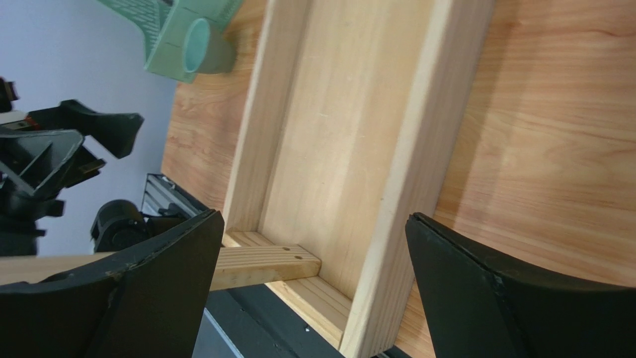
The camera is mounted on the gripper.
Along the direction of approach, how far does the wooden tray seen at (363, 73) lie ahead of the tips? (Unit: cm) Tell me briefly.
19.5 cm in the pointing direction.
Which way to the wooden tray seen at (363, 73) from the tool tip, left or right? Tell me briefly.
For the wooden tray seen at (363, 73), it's right.
